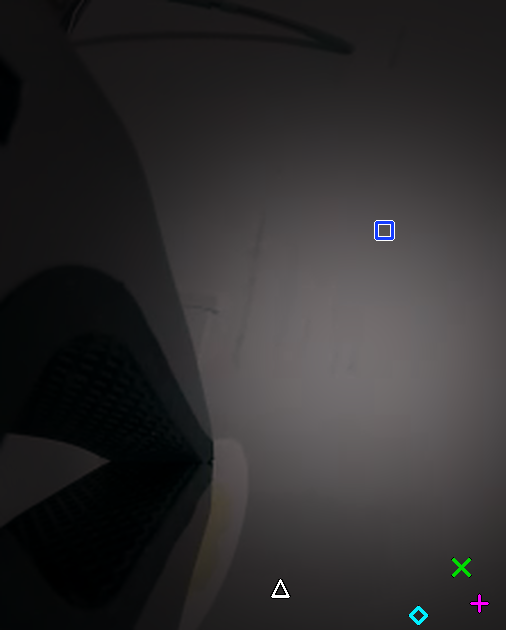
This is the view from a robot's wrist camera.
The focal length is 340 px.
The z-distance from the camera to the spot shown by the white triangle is 527 mm.
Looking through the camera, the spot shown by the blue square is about 567 mm away.
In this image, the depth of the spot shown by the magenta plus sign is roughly 386 mm.
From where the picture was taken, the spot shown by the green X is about 418 mm away.
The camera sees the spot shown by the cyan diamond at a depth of 425 mm.
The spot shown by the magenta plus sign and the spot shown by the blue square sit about 729 mm from each other.
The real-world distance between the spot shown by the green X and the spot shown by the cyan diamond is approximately 140 mm.
